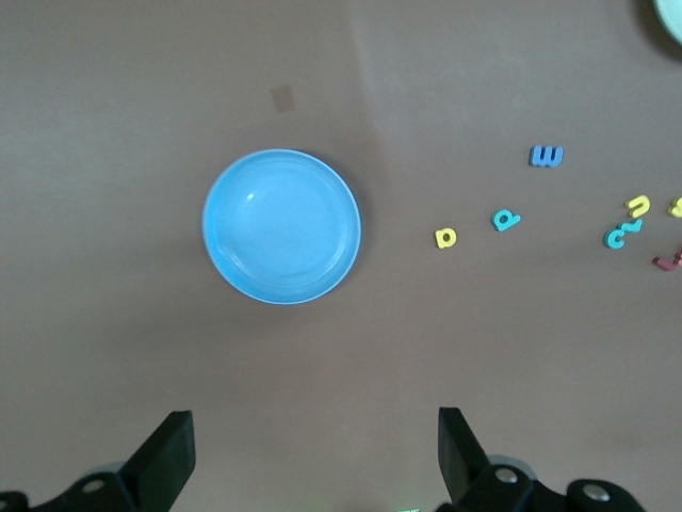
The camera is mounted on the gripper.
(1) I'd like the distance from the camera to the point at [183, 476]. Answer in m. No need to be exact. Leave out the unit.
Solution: 0.14
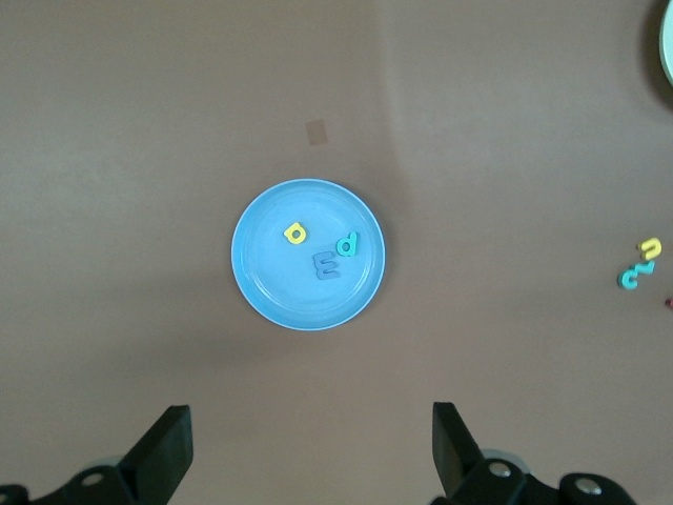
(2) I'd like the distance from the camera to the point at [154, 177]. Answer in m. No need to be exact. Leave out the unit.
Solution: 0.53
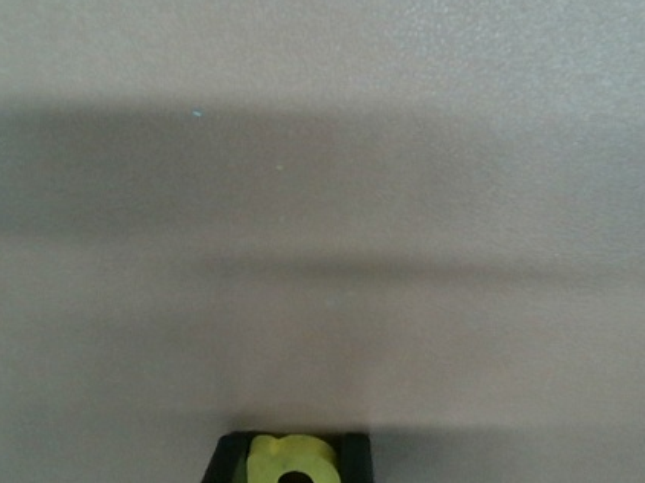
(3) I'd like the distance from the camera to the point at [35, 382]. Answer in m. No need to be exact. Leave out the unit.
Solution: 0.15
